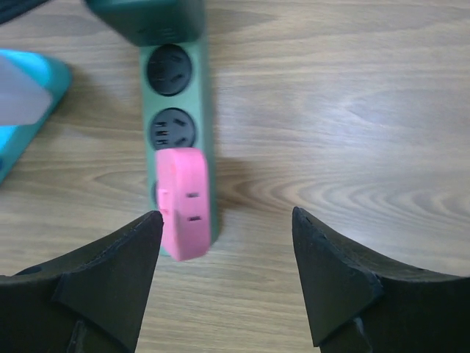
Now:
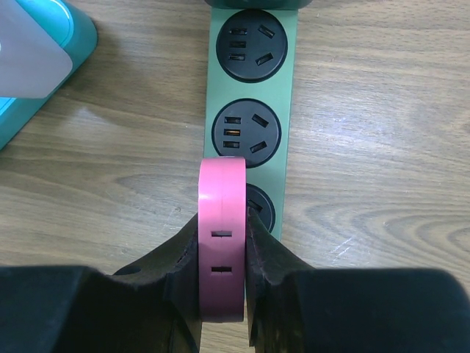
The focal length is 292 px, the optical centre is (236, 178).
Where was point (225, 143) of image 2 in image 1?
[157, 141]
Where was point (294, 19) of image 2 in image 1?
[195, 47]
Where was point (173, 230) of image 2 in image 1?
[138, 212]
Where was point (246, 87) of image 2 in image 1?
[168, 99]
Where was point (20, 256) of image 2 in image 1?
[32, 243]
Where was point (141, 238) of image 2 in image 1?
[116, 221]
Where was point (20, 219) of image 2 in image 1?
[30, 215]
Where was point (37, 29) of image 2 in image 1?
[23, 78]
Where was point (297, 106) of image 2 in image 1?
[218, 108]
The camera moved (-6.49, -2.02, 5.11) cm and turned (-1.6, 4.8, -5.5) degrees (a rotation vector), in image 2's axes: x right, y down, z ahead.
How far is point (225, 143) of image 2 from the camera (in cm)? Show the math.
Same point in image 1: (157, 141)
Lens distortion: small
Without the rotation = (157, 141) rotated by (1.6, -4.8, 5.5) degrees = (134, 123)
Parallax in x = 134 - 225 = -91 px
Pixels from centre = 134 - 236 = -102 px
Depth = (focal length × move right - pixels from centre × move ahead) / parallax = (292 × (-6.49) - (-102) × 5.11) / (-91) = (-1895.08 - (-521.22)) / (-91) = -1373.86 / (-91) = 15.1 cm
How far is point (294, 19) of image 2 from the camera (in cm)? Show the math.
Same point in image 1: (195, 47)
Lens distortion: small
Without the rotation = (195, 47) rotated by (1.6, -4.8, 5.5) degrees = (183, 31)
Parallax in x = 183 - 294 = -111 px
Pixels from centre = 183 - 236 = -53 px
Depth = (focal length × move right - pixels from centre × move ahead) / parallax = (292 × (-6.49) - (-53) × 5.11) / (-111) = (-1895.08 - (-270.83)) / (-111) = -1624.25 / (-111) = 14.6 cm
